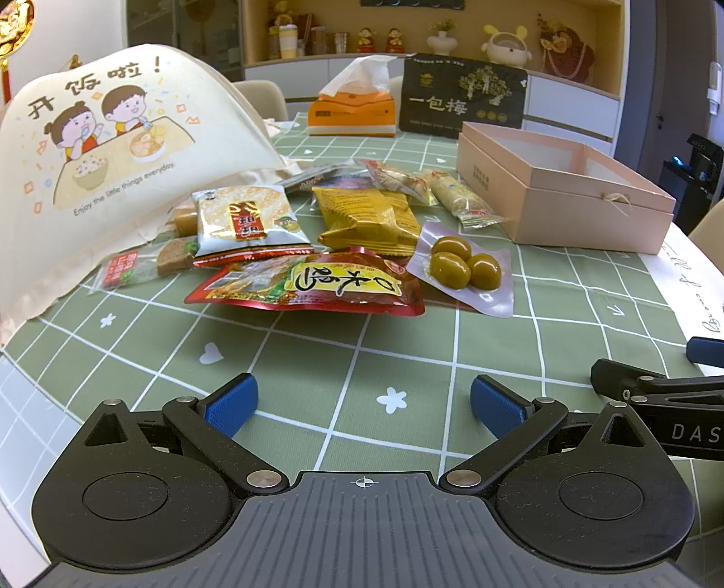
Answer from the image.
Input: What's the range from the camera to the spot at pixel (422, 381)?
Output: 6.1 inches
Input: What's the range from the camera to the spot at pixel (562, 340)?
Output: 6.8 inches
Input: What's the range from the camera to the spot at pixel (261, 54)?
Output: 50.4 inches
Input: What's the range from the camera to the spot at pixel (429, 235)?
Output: 9.3 inches
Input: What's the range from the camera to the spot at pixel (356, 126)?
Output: 20.6 inches
